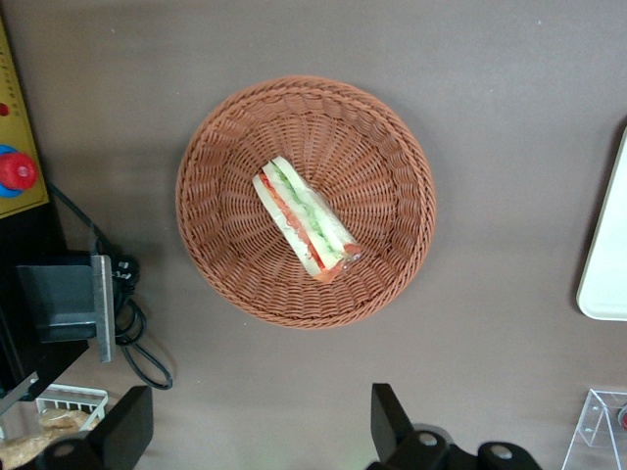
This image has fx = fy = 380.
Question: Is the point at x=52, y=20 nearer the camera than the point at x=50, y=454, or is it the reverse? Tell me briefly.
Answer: The closer one is the point at x=50, y=454.

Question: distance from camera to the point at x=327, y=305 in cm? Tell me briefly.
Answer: Looks like 48.3 centimetres.

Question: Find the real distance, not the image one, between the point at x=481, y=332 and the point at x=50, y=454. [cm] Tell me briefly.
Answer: They're about 52.3 centimetres apart.

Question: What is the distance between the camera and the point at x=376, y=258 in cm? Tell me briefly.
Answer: 48.4 centimetres or so.

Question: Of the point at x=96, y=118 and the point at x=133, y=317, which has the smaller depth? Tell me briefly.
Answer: Pretty sure it's the point at x=96, y=118.

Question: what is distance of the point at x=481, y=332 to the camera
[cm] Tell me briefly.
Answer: It's about 52.1 centimetres away.

